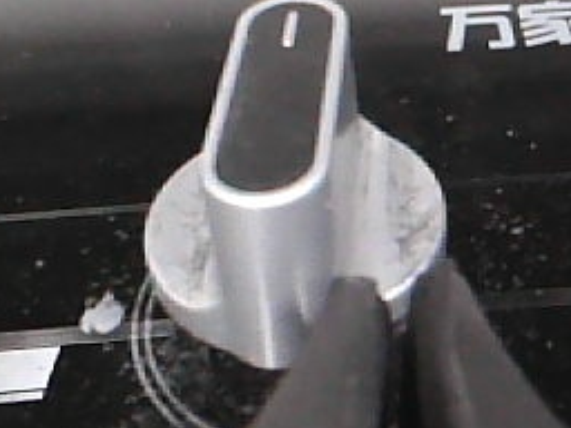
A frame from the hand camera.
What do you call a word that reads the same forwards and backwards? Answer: A palindrome
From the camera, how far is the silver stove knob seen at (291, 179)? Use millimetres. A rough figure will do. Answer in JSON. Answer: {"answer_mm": 130}
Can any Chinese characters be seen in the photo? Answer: Yes, there are white Chinese characters near the top right.
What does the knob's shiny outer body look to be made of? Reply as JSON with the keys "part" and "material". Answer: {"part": "knob body", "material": "metal or metal-look plastic"}
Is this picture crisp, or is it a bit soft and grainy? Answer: A bit soft and grainy
